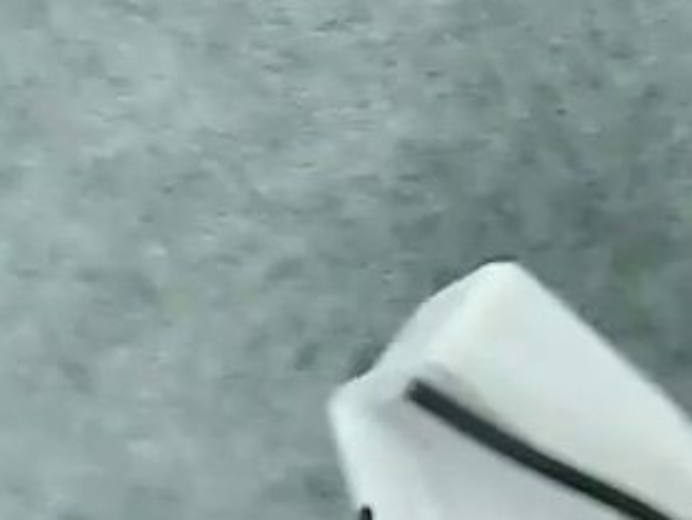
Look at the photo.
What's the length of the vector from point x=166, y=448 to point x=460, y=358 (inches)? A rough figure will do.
roughly 3 inches

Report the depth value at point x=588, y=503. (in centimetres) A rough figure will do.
roughly 17 centimetres

